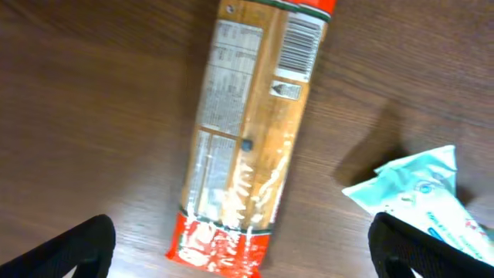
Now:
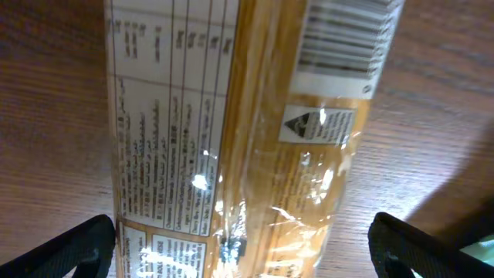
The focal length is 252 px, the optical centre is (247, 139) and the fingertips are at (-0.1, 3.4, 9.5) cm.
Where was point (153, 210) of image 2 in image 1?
[215, 122]
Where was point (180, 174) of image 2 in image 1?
[229, 106]
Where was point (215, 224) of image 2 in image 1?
[241, 130]
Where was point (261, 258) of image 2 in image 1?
[260, 151]
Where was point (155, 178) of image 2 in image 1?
[219, 107]
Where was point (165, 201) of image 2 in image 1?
[221, 118]
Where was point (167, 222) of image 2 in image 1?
[220, 128]
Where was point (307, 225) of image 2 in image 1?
[281, 137]
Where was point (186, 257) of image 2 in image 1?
[227, 147]
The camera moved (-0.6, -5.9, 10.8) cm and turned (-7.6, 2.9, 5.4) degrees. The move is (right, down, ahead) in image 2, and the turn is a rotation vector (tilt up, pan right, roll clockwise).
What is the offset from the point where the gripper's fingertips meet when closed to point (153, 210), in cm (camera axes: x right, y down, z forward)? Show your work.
Same point in image 1: (215, 122)
Lens distortion: small
Without the rotation = (215, 122) rotated by (7.6, -2.9, -5.4) degrees = (198, 91)
Shift in y = 91 − 210 = -119 px
Pixels from centre = 91 − 139 = -48 px
Depth = (focal length × move down − pixels from centre × move ahead) / shift = (252 × (-5.9) − (-48) × 10.8) / (-119) = (-1486.8 − (-518.4)) / (-119) = -968.4 / (-119) = 8.1 cm
Right of the camera = (x − centre x) × depth / focal length = (153 − 247) × 8.1 / 252 = -3.0 cm
Down from the camera = (y − centre y) × depth / focal length = (210 − 139) × 8.1 / 252 = 2.3 cm
From the fingertips = (right, down, depth) − fingertips = (-3.0, 2.3, 8.1) − (-0.1, 3.4, 9.5) = (-2.9, -1.1, -1.4) cm
If I closed now, would that point be between the fingertips? maybe
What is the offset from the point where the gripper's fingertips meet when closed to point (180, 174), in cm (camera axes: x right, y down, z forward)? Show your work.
Same point in image 1: (229, 106)
Lens distortion: small
Without the rotation = (229, 106) rotated by (7.6, -2.9, -5.4) degrees = (211, 74)
Shift in y = 74 − 174 = -100 px
Pixels from centre = 74 − 139 = -65 px
Depth = (focal length × move down − pixels from centre × move ahead) / shift = (252 × (-5.9) − (-65) × 10.8) / (-100) = (-1486.8 − (-702)) / (-100) = -784.8 / (-100) = 7.8 cm
Right of the camera = (x − centre x) × depth / focal length = (180 − 247) × 7.8 / 252 = -2.1 cm
Down from the camera = (y − centre y) × depth / focal length = (174 − 139) × 7.8 / 252 = 1.1 cm
From the fingertips = (right, down, depth) − fingertips = (-2.1, 1.1, 7.8) − (-0.1, 3.4, 9.5) = (-2.0, -2.3, -1.7) cm
If I closed now, would that point be between the fingertips? no
